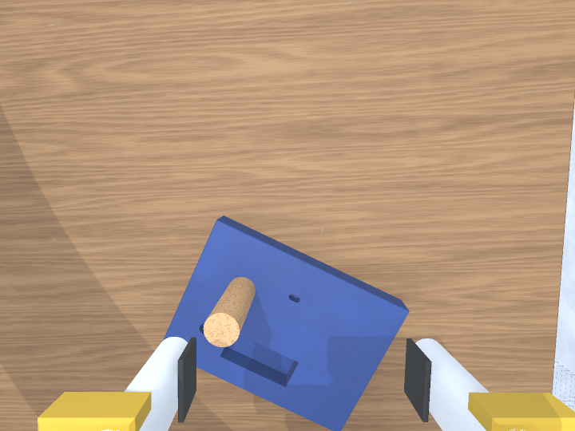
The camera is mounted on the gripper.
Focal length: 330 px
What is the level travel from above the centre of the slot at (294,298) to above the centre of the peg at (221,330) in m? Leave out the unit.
0.034
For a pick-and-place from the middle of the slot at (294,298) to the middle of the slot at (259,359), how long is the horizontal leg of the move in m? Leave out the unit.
0.049
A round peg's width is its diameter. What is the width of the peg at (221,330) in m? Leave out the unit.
0.018
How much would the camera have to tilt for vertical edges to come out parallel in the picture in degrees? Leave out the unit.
81
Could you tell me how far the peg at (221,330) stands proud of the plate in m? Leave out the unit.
0.053
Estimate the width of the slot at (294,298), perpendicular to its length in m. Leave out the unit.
0.004
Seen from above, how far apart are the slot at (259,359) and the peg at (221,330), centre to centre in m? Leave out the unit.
0.049
